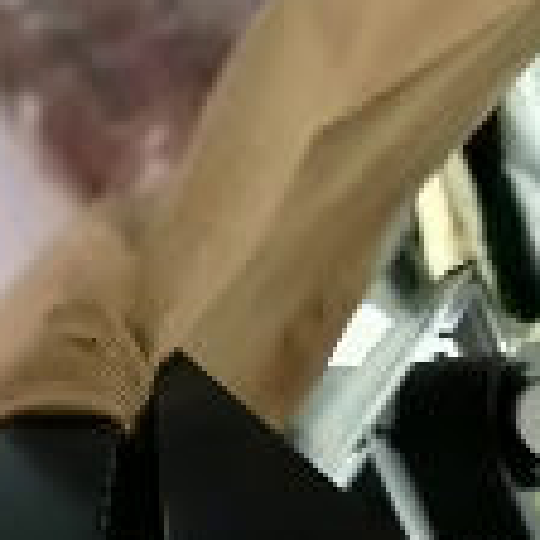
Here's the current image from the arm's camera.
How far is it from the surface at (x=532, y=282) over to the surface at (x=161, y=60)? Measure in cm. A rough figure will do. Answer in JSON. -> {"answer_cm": 41}
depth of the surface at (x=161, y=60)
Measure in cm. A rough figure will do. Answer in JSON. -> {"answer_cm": 70}
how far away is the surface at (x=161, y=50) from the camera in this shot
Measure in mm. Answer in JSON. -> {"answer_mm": 698}
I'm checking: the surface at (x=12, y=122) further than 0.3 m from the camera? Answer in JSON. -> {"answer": true}
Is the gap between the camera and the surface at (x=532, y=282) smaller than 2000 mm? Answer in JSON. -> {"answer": true}
